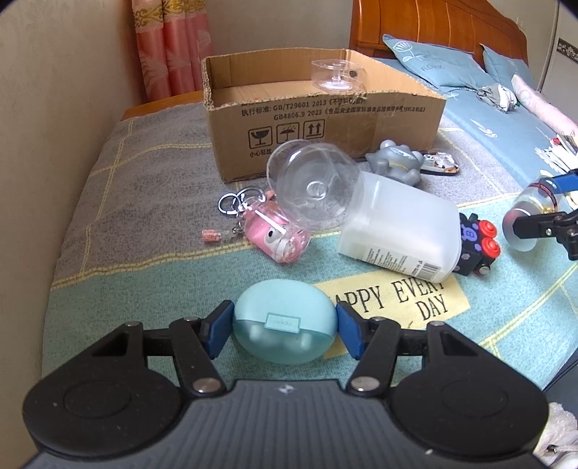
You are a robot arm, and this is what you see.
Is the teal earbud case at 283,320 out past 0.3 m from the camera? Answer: no
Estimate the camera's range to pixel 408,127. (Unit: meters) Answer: 0.245 m
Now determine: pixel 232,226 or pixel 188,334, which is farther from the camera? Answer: pixel 232,226
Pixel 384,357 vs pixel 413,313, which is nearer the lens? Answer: pixel 384,357
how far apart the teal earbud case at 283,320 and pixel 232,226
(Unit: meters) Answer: 0.105 m
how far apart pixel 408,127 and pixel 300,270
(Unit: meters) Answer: 0.194 m
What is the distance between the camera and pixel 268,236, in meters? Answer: 0.176 m
